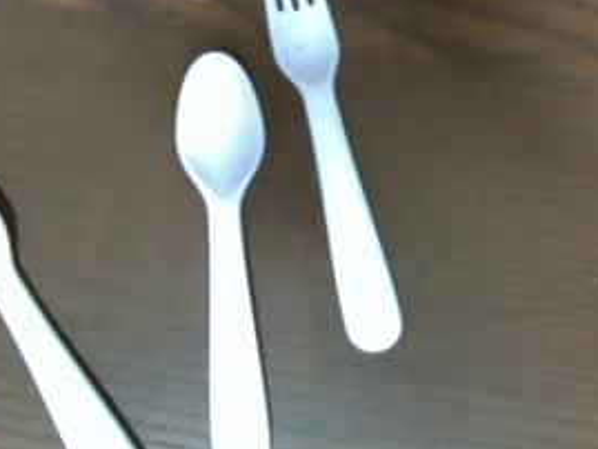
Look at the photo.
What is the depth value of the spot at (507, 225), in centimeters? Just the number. 28.5
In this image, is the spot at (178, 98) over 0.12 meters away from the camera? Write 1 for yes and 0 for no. 1
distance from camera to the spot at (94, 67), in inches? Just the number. 11.5
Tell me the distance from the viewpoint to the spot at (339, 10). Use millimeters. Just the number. 293
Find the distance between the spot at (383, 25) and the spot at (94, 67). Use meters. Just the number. 0.114
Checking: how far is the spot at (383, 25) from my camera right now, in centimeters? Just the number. 29.3
